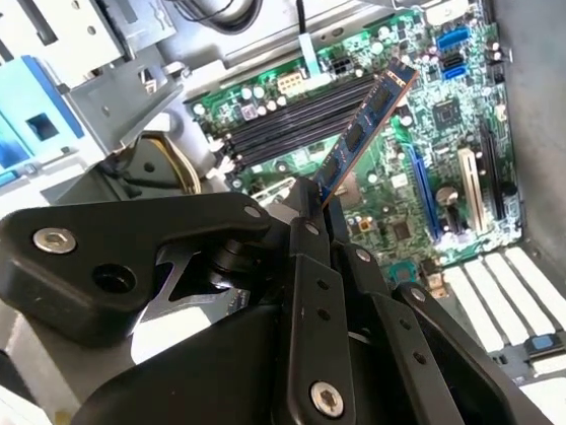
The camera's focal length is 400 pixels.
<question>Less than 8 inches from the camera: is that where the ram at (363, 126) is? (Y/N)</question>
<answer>Y</answer>
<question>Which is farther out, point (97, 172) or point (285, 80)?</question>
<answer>point (97, 172)</answer>
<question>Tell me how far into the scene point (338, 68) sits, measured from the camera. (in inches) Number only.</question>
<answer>12.0</answer>
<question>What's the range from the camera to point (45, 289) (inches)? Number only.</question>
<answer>2.5</answer>
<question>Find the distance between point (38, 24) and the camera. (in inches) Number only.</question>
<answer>6.8</answer>
